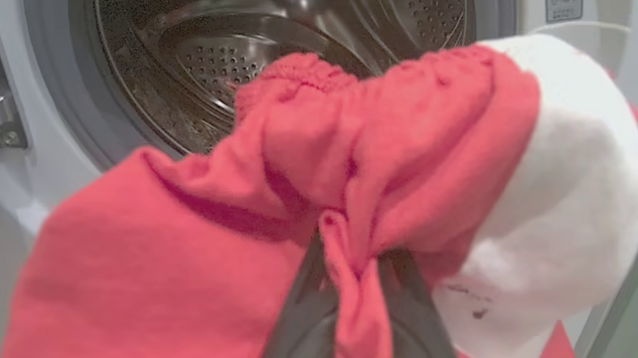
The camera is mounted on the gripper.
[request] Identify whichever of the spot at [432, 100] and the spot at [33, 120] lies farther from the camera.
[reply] the spot at [33, 120]
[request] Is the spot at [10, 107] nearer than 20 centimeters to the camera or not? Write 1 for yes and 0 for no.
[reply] 0
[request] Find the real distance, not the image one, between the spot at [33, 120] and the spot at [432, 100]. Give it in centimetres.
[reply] approximately 38.1 centimeters
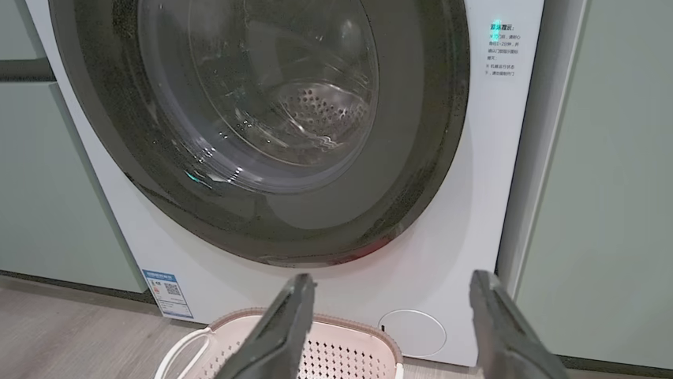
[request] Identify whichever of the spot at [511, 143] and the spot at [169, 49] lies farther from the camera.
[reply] the spot at [169, 49]
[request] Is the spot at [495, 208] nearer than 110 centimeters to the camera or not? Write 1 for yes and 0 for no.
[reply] 1
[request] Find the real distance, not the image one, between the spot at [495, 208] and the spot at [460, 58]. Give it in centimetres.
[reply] approximately 19.4 centimeters
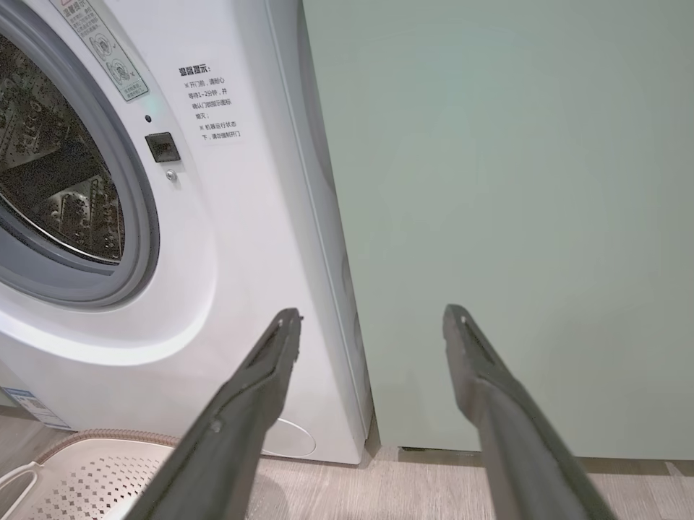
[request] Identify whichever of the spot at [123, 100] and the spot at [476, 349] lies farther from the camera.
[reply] the spot at [123, 100]
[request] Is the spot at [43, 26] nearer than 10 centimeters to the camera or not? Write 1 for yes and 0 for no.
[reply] 0
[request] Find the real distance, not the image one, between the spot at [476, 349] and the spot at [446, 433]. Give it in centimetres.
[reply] approximately 40.4 centimeters
